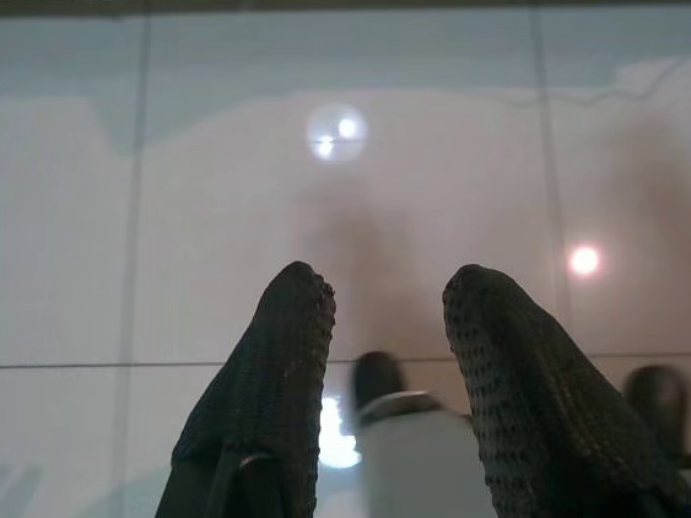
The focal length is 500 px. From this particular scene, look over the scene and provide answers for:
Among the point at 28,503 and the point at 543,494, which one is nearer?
the point at 543,494

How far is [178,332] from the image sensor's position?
2.117 ft

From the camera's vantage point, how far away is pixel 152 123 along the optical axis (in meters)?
0.706

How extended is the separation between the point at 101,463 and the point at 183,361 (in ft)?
0.519

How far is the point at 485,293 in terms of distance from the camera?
0.276 feet

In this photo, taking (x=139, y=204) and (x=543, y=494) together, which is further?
(x=139, y=204)

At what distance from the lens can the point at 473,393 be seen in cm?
8.6

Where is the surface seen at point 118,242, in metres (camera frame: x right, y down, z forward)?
(-0.310, -0.022, 0.672)

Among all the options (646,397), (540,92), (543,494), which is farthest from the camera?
(540,92)

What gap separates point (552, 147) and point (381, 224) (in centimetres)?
27.2

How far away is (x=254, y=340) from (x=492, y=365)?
0.037 meters

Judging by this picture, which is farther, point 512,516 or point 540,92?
point 540,92

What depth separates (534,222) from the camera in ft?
2.204

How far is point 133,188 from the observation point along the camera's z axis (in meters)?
0.687

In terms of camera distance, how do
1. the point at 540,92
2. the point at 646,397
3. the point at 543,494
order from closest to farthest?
the point at 543,494, the point at 646,397, the point at 540,92

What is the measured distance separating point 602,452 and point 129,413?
667 mm

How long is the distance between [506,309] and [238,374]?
0.140 ft

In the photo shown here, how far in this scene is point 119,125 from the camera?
70.9 cm

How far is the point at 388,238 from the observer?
670mm

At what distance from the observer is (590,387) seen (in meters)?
0.064

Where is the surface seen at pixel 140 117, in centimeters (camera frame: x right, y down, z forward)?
(-29.5, -20.4, 70.9)

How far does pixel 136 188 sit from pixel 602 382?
0.711 m

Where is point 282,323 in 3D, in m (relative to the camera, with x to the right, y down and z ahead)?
(-0.010, 0.010, 0.077)
